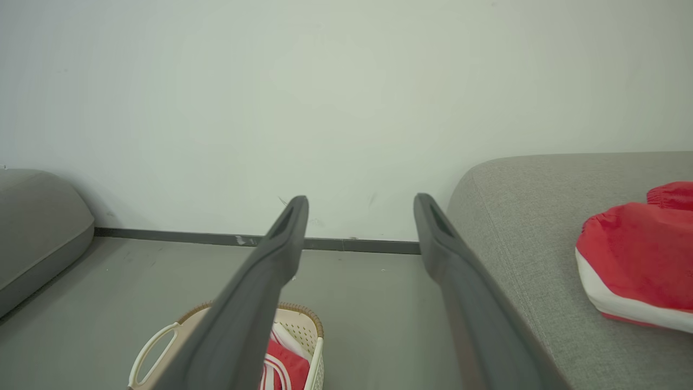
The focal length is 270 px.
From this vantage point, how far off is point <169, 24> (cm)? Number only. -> 52.8
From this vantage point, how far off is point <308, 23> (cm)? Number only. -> 48.9
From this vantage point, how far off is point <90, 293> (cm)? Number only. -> 74.7
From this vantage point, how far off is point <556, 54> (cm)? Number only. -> 43.6
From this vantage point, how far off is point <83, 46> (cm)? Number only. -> 57.4
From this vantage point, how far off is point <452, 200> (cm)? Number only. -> 55.1
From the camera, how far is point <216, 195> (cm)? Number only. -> 76.9
